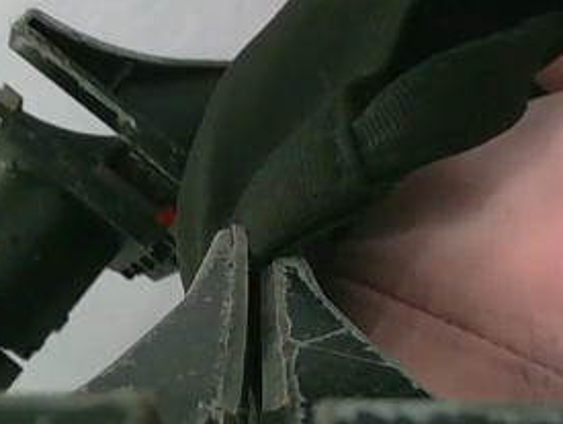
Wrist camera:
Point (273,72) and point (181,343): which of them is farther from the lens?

Point (273,72).

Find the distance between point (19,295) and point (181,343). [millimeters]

About 213mm.

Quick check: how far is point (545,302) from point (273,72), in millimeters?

About 72mm.

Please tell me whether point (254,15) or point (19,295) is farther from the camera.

Point (254,15).

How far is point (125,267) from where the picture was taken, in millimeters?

About 327mm.

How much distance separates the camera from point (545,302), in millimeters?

About 133mm.

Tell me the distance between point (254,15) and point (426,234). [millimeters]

About 701mm.

